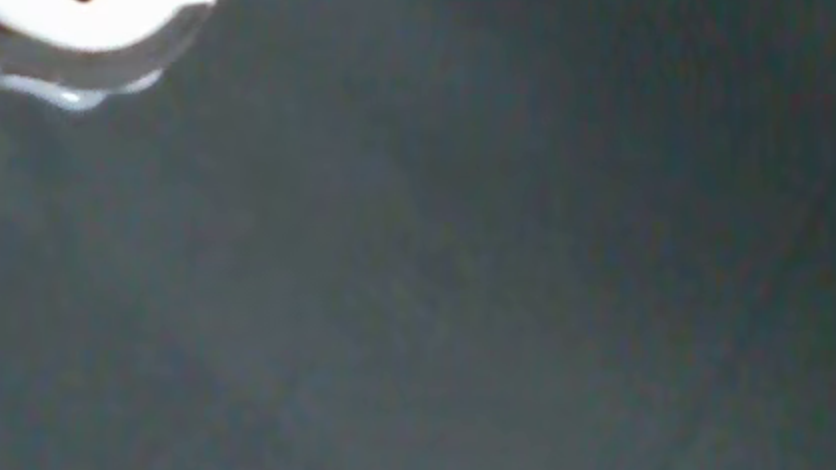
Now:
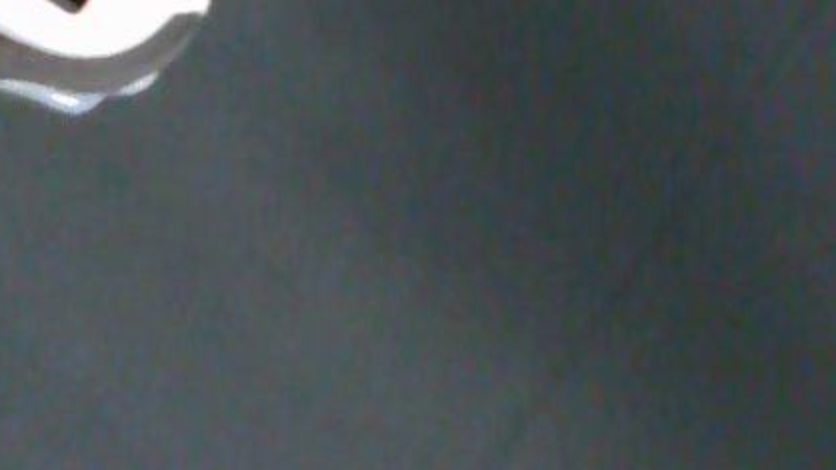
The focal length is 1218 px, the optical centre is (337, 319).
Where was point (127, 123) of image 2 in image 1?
[269, 124]
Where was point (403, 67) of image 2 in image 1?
[541, 41]
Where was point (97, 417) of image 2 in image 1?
[269, 424]
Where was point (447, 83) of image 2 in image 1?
[588, 53]
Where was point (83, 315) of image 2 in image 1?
[245, 321]
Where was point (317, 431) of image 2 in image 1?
[492, 423]
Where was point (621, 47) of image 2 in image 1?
out of view
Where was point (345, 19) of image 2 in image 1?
out of view
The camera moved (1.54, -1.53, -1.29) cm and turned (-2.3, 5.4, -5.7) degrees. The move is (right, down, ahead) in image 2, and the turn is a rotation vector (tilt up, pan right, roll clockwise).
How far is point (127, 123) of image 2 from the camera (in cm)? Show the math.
In image 1: (269, 124)
Lens distortion: small
Without the rotation = (269, 124) rotated by (2.3, -5.4, 5.7) degrees = (175, 60)
Parallax in y = 60 - 123 = -63 px
Pixels from centre = 60 - 319 = -259 px
Depth = (focal length × move down - pixels from centre × move ahead) / parallax = (1218 × (-1.53) - (-259) × (-1.29)) / (-63) = (-1863.54 - 334.11) / (-63) = -2197.65 / (-63) = 34.9 cm
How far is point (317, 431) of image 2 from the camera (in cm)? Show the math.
In image 1: (492, 423)
Lens distortion: small
Without the rotation = (492, 423) rotated by (2.3, -5.4, 5.7) degrees = (368, 382)
Parallax in x = 368 - 317 = 51 px
Pixels from centre = 368 - 337 = 31 px
Depth = (focal length × move right - pixels from centre × move ahead) / parallax = (1218 × 1.54 - 31 × (-1.29)) / 51 = (1875.72 - (-39.99)) / 51 = 1915.71 / 51 = 37.6 cm
